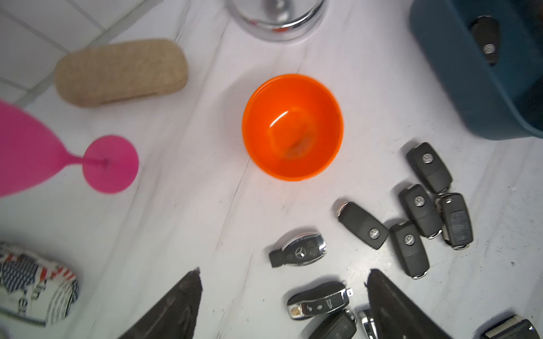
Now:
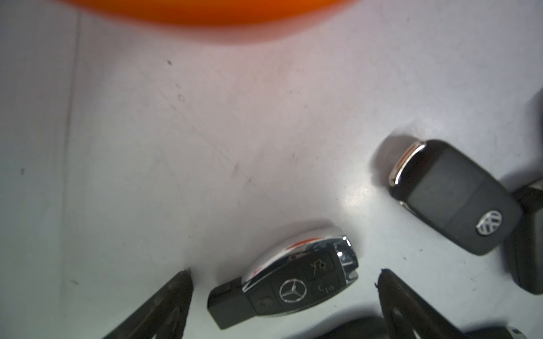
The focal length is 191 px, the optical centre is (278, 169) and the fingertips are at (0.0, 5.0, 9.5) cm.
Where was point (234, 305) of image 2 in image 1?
[278, 256]
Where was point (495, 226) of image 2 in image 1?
[377, 235]
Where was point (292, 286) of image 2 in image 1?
[300, 250]
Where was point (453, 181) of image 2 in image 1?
[357, 215]
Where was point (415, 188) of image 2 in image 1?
[344, 217]
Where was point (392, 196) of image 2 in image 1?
[338, 221]
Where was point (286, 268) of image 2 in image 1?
[298, 242]
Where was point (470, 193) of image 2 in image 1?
[364, 221]
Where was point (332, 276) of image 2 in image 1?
[315, 249]
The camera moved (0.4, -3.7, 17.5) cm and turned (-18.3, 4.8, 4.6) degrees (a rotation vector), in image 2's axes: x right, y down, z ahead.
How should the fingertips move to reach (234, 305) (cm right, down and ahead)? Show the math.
In image 1: (278, 256)
Lens distortion: small
Corrected for the turn = (278, 256) rotated by (18.3, -4.8, -4.6) degrees = (267, 190)
Shift in y = 190 − 305 = -115 px
Pixels from centre = 190 − 169 = 21 px
Depth = (focal length × move down − pixels from centre × move ahead) ÷ shift = (191 × (-3.7) − 21 × 17.5) ÷ (-115) = (-706.7 − 367.5) ÷ (-115) = -1074.2 ÷ (-115) = 9.3 cm
Right of the camera ≈ -2.2 cm
Down from the camera ≈ 6.2 cm
Offset = (right, down, depth) − fingertips = (-2.2, 6.2, 9.3) − (0.0, 5.0, 9.5) = (-2.2, 1.2, -0.2) cm
Would closing now pinch that exact spot? maybe
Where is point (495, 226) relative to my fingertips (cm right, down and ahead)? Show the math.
In image 1: (377, 235)
Lens distortion: small
Corrected for the turn = (377, 235) rotated by (18.3, -4.8, -4.6) degrees = (355, 164)
Shift in x = 355 − 495 = -140 px
Pixels from centre = 355 − 278 = 77 px
Depth = (focal length × move right − pixels from centre × move ahead) ÷ shift = (191 × 0.4 − 77 × 17.5) ÷ (-140) = (76.4 − 1347.5) ÷ (-140) = -1271.1 ÷ (-140) = 9.1 cm
Right of the camera = (x − centre x) × depth ÷ focal length = (495 − 278) × 9.1 ÷ 191 = 10.3 cm
Down from the camera = (y − centre y) × depth ÷ focal length = (226 − 169) × 9.1 ÷ 191 = 2.7 cm
Offset = (right, down, depth) − fingertips = (10.3, 2.7, 9.1) − (0.0, 5.0, 9.5) = (10.3, -2.3, -0.4) cm
Would closing now pinch that exact spot? no
